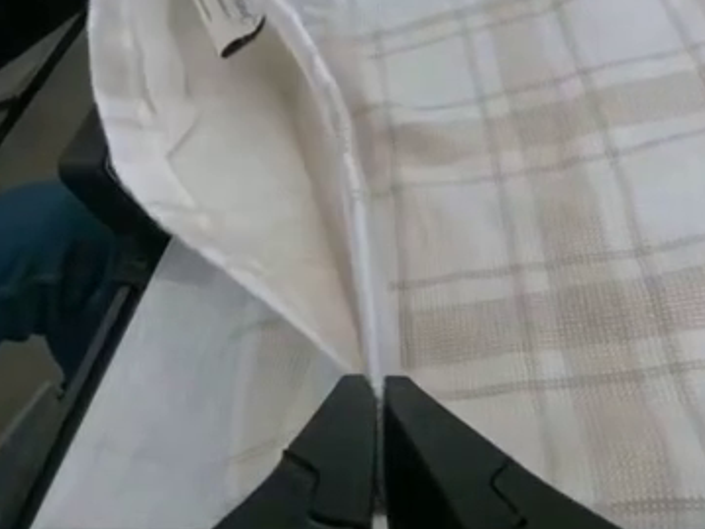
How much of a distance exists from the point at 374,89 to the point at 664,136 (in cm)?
11.4

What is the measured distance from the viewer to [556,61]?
0.814 feet

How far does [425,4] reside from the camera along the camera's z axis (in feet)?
0.958

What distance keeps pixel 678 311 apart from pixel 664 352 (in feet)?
0.043

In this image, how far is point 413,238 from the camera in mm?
224

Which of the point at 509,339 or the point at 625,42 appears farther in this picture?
the point at 625,42

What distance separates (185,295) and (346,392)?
0.161 m

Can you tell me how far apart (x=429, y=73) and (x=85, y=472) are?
0.664 ft

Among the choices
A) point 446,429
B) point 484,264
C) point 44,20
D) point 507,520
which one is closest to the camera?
point 507,520

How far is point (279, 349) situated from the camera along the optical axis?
21.6cm

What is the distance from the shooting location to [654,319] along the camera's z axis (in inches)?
7.14

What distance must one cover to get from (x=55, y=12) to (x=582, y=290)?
7.840ft

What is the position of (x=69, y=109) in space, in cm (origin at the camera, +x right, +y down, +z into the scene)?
(-85.7, -46.9, 189.1)

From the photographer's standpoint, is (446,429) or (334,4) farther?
(334,4)

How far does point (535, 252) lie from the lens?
0.674 feet

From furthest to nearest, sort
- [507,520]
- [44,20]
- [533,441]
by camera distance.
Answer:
[44,20] → [533,441] → [507,520]

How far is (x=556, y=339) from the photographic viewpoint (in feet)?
0.615

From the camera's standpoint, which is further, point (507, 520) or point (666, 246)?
point (666, 246)

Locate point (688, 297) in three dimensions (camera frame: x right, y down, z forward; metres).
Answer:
(0.094, 0.010, 0.182)

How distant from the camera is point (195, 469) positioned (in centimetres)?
20.0

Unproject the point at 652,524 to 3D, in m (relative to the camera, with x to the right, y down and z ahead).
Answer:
(0.073, 0.063, 0.154)

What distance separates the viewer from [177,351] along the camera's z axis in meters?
0.229

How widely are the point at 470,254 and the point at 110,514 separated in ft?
0.479
